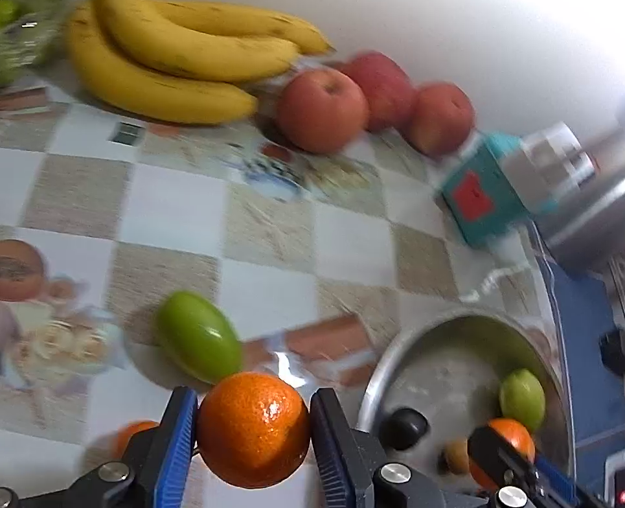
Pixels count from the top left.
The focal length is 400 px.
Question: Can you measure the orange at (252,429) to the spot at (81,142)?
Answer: 24.0 centimetres

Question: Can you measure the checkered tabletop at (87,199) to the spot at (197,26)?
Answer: 16.3 centimetres

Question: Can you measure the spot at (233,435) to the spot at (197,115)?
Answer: 24.2 centimetres

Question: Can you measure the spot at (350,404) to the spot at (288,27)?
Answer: 29.0 centimetres

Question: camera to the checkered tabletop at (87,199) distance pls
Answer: 22.2 centimetres

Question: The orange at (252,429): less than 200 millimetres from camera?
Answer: yep

